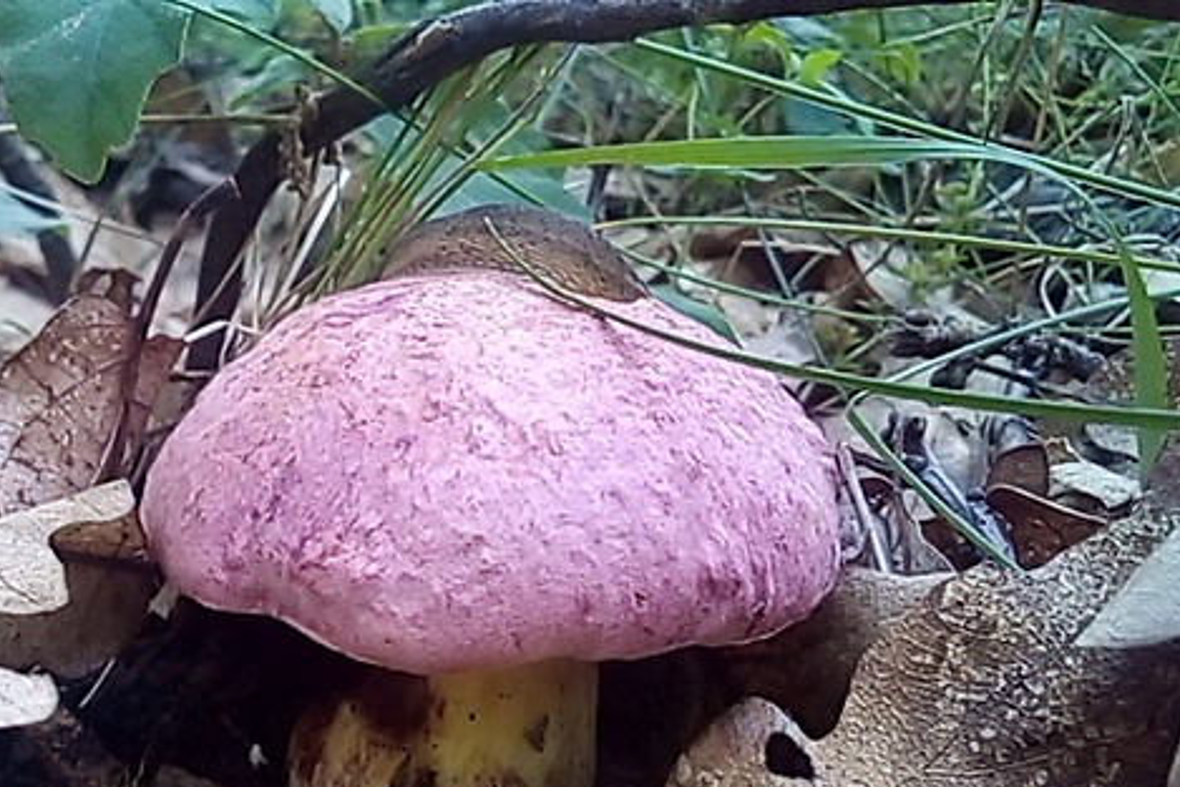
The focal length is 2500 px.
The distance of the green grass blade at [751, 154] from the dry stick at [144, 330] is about four inches.
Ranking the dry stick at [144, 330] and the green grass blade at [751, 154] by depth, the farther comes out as the dry stick.
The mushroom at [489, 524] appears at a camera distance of eleven inches.
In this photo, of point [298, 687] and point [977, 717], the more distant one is point [298, 687].
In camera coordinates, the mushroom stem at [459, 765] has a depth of twelve inches.
